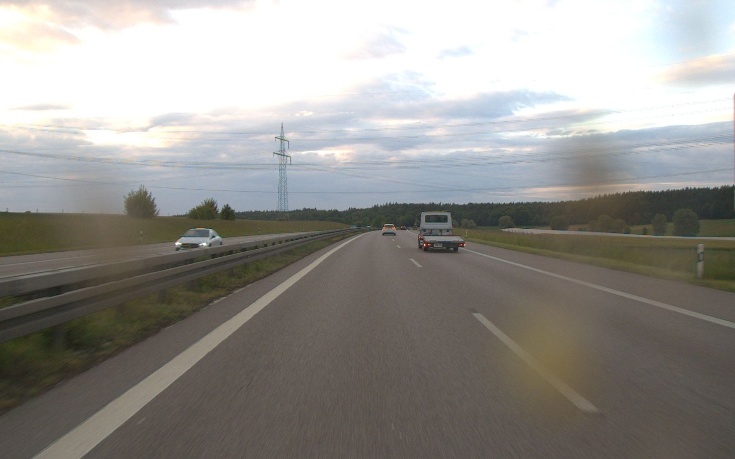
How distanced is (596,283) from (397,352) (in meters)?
11.0

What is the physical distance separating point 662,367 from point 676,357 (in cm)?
61

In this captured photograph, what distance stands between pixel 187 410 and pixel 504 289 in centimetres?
1135

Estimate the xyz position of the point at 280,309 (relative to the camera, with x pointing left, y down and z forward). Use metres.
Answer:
(1.55, 1.35, 11.79)

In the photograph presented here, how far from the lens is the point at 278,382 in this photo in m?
6.41

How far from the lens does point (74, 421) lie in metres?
5.21

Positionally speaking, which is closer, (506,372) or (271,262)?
(506,372)

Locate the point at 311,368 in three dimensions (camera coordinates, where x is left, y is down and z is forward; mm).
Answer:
(595, 1406, 7083)

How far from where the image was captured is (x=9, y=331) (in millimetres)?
6313

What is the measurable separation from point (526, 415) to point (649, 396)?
142 centimetres

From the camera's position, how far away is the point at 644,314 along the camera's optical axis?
11.5 metres

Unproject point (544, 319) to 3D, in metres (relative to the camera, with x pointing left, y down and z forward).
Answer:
(-2.88, 1.41, 10.77)

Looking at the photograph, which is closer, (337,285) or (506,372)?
(506,372)

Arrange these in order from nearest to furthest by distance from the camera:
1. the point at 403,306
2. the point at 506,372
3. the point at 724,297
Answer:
the point at 506,372 < the point at 403,306 < the point at 724,297

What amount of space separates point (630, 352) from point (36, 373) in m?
6.72

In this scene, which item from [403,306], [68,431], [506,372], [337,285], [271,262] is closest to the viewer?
[68,431]

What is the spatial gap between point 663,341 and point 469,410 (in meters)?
4.49

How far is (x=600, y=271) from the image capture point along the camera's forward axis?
2201 cm

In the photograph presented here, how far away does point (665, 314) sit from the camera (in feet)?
37.6

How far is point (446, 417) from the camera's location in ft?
17.5

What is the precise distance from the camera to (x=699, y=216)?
1881cm

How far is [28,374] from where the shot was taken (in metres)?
6.66

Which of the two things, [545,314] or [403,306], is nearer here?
[545,314]
